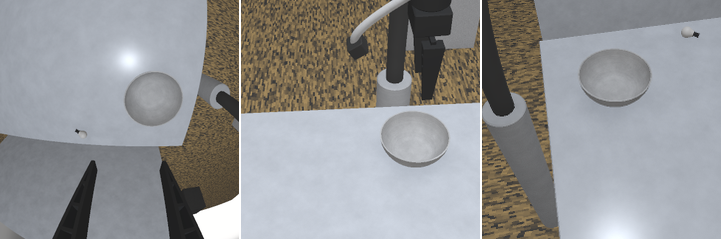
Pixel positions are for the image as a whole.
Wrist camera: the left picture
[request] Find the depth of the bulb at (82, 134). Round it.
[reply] That's 41 centimeters.
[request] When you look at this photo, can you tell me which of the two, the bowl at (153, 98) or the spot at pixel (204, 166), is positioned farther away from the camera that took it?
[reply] Farther: the spot at pixel (204, 166)
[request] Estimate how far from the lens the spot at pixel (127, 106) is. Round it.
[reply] Maybe 32 centimeters.
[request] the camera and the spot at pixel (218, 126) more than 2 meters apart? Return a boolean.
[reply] false
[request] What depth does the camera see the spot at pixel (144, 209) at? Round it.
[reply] 48 centimeters from the camera.
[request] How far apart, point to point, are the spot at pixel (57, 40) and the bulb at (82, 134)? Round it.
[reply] approx 30 centimeters
